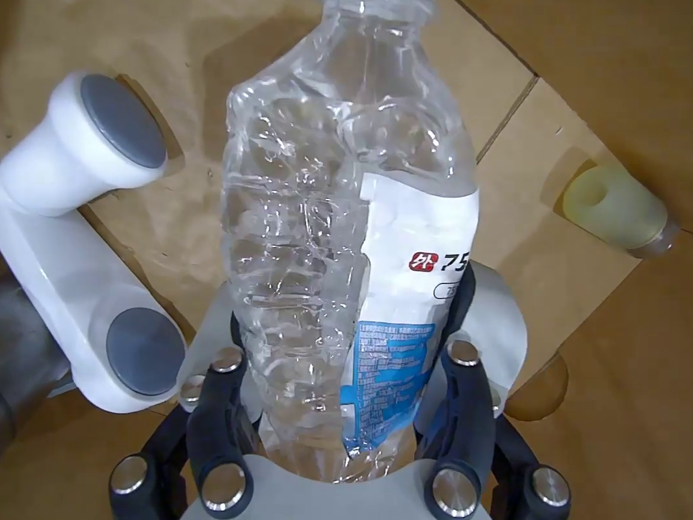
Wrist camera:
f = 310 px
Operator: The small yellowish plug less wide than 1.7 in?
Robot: yes
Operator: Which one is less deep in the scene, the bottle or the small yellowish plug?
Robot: the bottle
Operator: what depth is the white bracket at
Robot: 4.0 in
